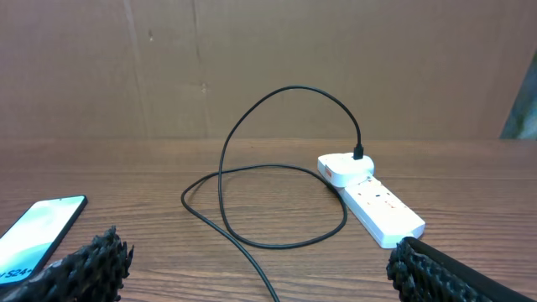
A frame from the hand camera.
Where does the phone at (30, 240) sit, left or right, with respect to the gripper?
Left

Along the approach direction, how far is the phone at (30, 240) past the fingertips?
19.0 centimetres

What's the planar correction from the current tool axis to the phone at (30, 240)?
Left by 30.0 centimetres / down by 17.6 centimetres

